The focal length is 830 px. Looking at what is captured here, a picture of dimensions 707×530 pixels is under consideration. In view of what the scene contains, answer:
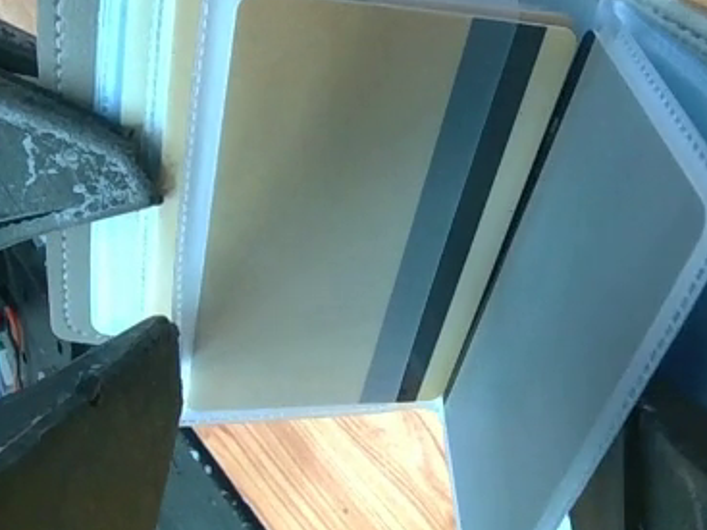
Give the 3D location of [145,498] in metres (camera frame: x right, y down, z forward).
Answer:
(-0.032, 0.036, 0.131)

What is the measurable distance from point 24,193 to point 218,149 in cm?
3.9

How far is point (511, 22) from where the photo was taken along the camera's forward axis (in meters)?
0.12

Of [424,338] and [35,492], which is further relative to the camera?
[424,338]

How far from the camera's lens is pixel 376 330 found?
15.8cm

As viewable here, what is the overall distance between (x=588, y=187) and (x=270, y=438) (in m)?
0.16

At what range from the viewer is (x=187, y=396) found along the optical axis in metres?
0.16

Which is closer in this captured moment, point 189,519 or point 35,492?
point 35,492

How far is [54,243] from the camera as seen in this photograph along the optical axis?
15.6 centimetres

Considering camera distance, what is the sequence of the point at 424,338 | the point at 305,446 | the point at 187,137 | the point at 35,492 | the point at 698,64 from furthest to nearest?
1. the point at 305,446
2. the point at 424,338
3. the point at 187,137
4. the point at 698,64
5. the point at 35,492

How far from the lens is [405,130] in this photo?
13.1 centimetres

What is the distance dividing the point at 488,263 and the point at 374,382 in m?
0.04

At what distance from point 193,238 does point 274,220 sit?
0.01 meters

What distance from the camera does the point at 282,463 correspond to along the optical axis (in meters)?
0.26

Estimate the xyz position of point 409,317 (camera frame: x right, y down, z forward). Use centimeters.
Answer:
(1.1, 1.0, 15.7)

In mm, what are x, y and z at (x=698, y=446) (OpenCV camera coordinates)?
(37, 19, 86)

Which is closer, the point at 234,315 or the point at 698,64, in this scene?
the point at 698,64

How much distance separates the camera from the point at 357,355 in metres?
0.16

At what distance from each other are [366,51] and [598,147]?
0.121 feet

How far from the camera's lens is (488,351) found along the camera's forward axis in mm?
153

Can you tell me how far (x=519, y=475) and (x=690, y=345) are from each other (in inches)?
1.39

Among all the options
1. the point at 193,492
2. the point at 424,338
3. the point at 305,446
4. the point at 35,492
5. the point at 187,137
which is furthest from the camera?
the point at 193,492

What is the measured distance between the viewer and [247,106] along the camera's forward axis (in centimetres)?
12.7
